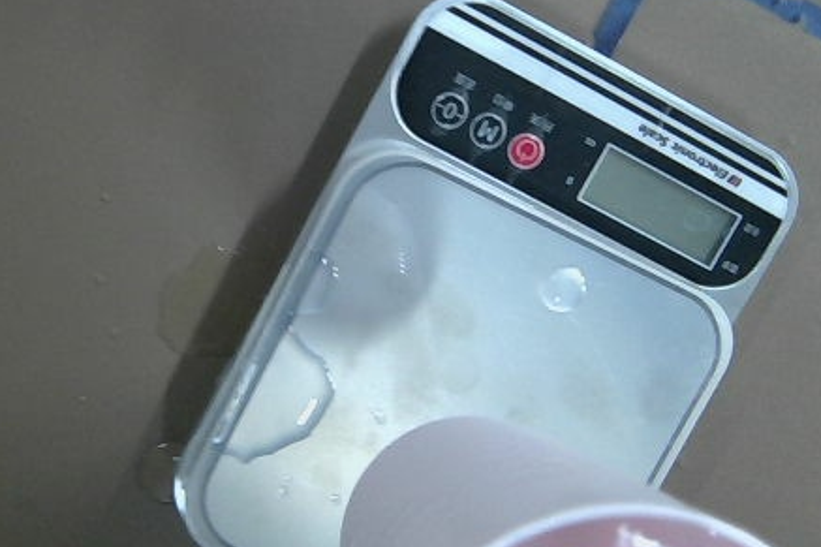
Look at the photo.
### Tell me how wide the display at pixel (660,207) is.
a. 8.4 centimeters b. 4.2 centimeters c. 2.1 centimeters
c. 2.1 centimeters

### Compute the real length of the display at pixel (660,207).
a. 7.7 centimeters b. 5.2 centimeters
b. 5.2 centimeters

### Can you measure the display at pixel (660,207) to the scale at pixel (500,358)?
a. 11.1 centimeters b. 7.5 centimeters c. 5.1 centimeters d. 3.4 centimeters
b. 7.5 centimeters

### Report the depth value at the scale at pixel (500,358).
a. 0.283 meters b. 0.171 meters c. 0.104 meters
a. 0.283 meters

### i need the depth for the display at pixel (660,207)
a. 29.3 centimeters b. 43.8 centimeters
a. 29.3 centimeters

